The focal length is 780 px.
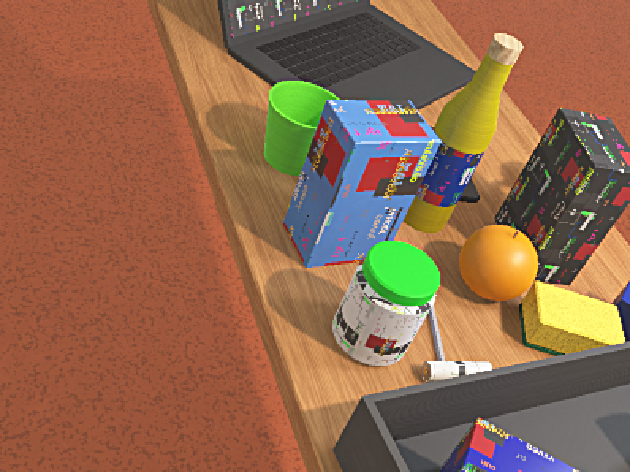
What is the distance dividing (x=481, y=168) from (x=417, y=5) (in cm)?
45.2

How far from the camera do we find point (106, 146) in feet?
7.34

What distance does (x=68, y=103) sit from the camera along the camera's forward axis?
91.72 inches

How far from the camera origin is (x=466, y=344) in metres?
0.76

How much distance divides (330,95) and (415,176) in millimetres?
194

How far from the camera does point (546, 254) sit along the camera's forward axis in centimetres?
83.7

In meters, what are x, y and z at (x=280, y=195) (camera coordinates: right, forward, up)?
(-0.037, 0.849, 0.044)

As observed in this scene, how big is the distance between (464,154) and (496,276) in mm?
130

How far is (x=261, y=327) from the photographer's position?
0.73 metres

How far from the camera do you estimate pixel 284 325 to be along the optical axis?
71.3 centimetres

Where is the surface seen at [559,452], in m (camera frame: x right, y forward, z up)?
(0.218, 0.694, -0.192)

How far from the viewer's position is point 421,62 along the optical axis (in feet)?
3.79

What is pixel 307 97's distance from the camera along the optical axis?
89.3cm
